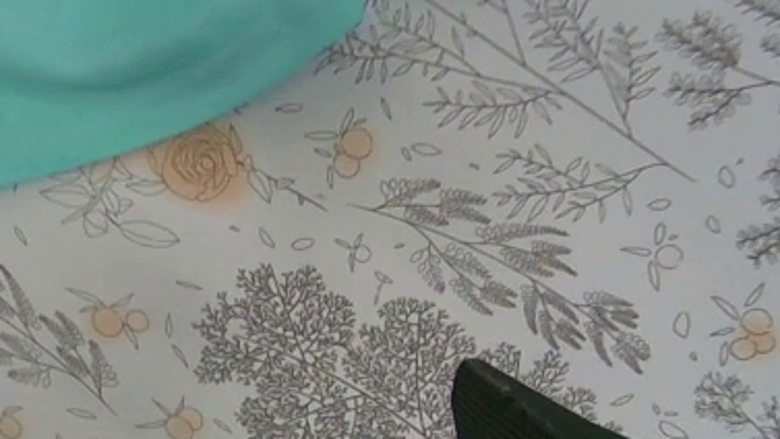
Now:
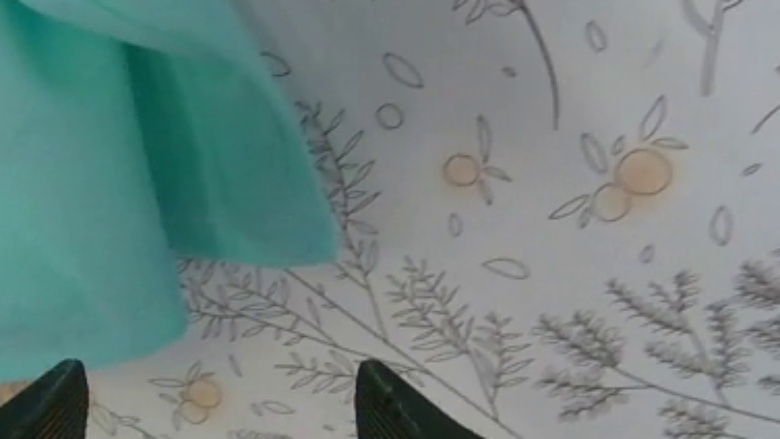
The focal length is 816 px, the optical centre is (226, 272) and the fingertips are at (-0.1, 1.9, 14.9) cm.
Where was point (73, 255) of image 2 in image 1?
out of view
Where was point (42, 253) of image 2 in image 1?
out of view
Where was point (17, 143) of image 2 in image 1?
out of view
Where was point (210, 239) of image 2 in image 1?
out of view
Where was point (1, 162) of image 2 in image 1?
out of view
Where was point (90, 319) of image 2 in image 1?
[268, 28]
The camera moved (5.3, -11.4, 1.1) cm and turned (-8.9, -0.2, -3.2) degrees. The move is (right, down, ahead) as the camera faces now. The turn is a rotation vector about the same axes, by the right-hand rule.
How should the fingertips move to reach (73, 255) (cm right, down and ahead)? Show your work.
Same point in image 1: out of view, so can't triangulate
Depth ~ 19.3 cm
Right of the camera = (x - centre x) * depth / focal length = (73 - 226) * 19.3 / 816 = -3.6 cm
Down from the camera = (y - centre y) * depth / focal length = (255 - 272) * 19.3 / 816 = -0.4 cm
From the fingertips = (right, down, depth) - fingertips = (-3.6, -0.4, 19.3) - (-0.1, 1.9, 14.9) = (-3.5, -2.3, 4.4) cm
Would the fingertips close on that exact spot? no
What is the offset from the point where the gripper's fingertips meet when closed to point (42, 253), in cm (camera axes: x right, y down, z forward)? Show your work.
Same point in image 1: out of view, so can't triangulate
Depth ~ 19.6 cm
Right of the camera = (x - centre x) * depth / focal length = (42 - 226) * 19.6 / 816 = -4.4 cm
Down from the camera = (y - centre y) * depth / focal length = (253 - 272) * 19.6 / 816 = -0.5 cm
From the fingertips = (right, down, depth) - fingertips = (-4.4, -0.5, 19.6) - (-0.1, 1.9, 14.9) = (-4.3, -2.4, 4.7) cm
Would the fingertips close on that exact spot? no
